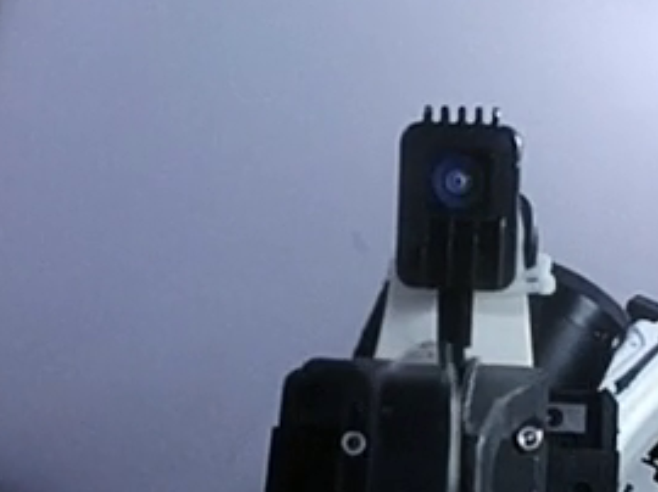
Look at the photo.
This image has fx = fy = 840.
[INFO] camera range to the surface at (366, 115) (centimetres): 79
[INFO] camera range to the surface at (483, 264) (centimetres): 25
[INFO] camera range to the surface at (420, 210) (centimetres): 25
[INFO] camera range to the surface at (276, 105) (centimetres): 80
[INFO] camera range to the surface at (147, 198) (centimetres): 84
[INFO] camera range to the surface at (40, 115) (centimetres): 86
